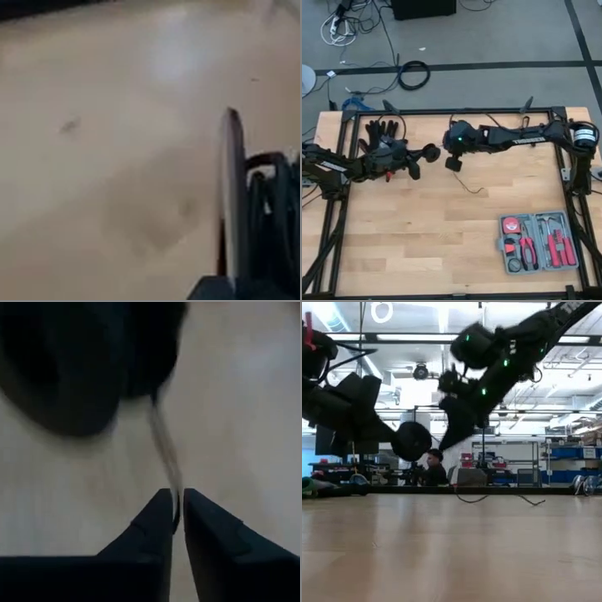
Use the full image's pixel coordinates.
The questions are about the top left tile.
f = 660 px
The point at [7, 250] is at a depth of 25cm.
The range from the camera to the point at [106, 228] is 27cm.
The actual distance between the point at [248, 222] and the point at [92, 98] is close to 23cm.
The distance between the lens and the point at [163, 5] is 47cm.
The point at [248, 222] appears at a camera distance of 13cm.
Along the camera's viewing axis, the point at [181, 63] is 41cm out.
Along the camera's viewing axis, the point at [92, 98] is 35cm out.
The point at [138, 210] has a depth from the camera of 29cm.
